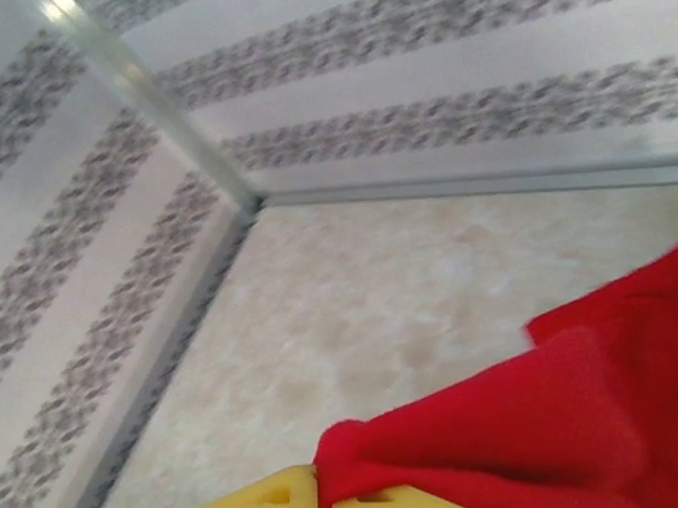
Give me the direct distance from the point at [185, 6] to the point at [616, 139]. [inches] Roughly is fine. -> About 19 in.
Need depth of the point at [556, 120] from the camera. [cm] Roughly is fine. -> About 59 cm.
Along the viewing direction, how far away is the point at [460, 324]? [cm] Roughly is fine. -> About 57 cm.
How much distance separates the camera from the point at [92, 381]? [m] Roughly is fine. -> About 0.76 m.
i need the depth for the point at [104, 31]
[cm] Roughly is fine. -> About 74 cm.
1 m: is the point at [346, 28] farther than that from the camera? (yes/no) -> No.
